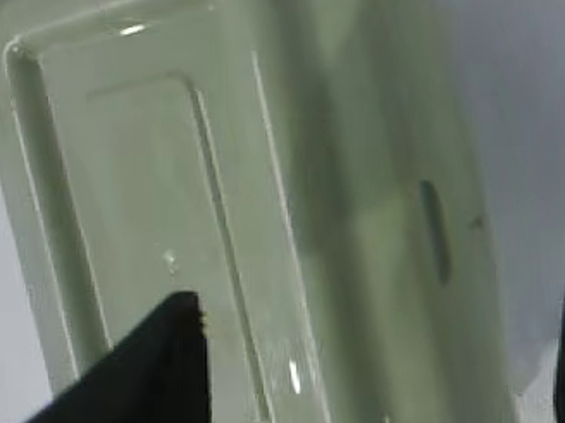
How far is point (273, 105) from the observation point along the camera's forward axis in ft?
0.458

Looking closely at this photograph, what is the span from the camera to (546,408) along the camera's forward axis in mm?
192

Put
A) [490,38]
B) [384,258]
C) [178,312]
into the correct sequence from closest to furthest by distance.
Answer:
[178,312] → [384,258] → [490,38]

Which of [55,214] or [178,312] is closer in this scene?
[178,312]

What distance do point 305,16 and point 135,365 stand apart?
0.065 m

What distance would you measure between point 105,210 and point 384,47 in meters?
0.071

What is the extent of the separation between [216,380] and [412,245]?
5.2 centimetres

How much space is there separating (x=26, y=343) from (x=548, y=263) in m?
0.197

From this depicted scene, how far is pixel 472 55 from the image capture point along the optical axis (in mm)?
182

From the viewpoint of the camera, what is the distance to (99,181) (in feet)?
0.576

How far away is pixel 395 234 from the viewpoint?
0.143 meters

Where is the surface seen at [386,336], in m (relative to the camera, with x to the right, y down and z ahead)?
(0.018, 0.022, 0.147)

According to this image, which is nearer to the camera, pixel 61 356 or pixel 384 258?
pixel 384 258

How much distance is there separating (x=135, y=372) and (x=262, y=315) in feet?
0.199

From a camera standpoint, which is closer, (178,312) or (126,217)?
(178,312)

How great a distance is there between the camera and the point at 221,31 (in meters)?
0.143

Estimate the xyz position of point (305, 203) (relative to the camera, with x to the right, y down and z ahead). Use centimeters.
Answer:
(0.4, -0.1, 14.2)

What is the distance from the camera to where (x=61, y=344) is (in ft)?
0.620

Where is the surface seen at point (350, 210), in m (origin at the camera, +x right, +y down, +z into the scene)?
(0.011, 0.000, 0.142)

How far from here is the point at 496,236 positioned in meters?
0.189

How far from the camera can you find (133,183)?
17.0 cm

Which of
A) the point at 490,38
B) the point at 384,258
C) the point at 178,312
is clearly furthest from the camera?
the point at 490,38
